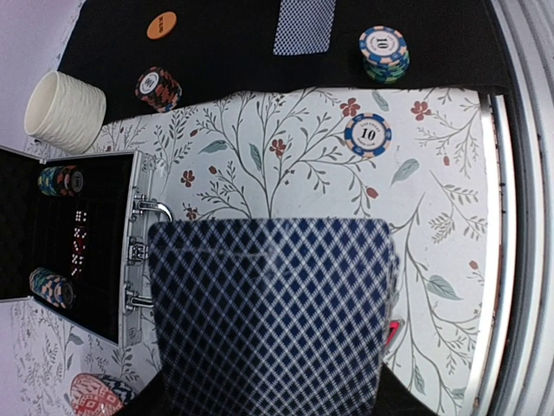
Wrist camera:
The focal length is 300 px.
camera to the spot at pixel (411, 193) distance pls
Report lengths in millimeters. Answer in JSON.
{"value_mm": 219}
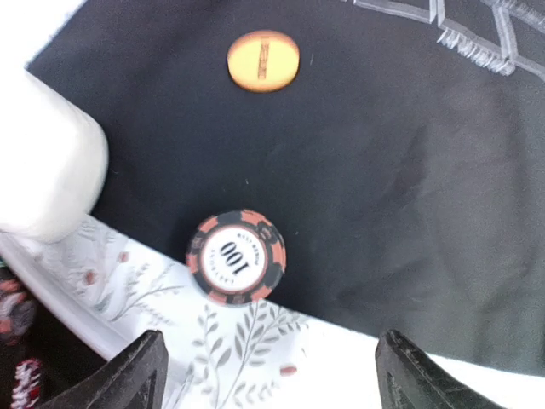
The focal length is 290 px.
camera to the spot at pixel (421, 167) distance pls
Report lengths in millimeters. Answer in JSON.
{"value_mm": 154}
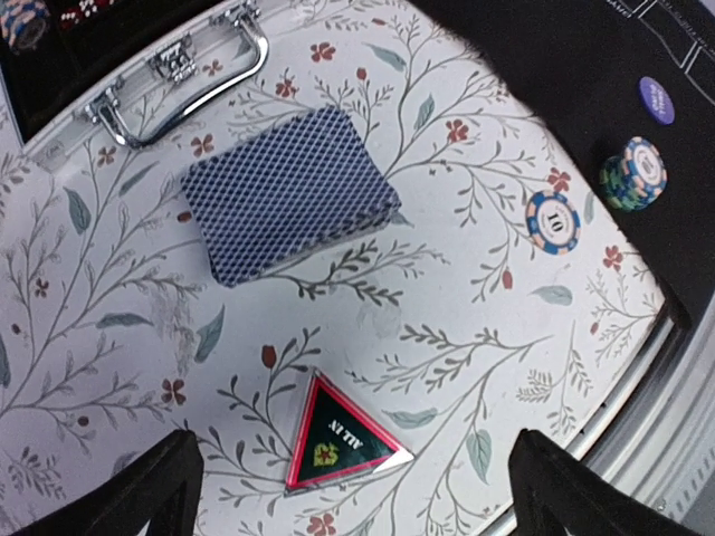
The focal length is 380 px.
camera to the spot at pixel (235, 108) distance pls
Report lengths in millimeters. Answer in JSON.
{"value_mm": 199}
